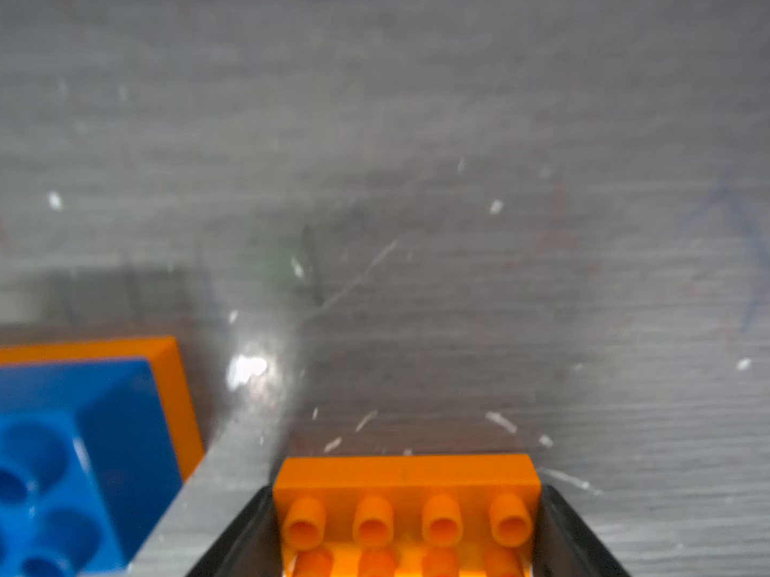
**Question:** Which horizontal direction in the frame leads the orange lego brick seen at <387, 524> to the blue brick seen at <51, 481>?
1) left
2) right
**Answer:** 1)

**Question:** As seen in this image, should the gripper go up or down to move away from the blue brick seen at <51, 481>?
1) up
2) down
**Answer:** 2)

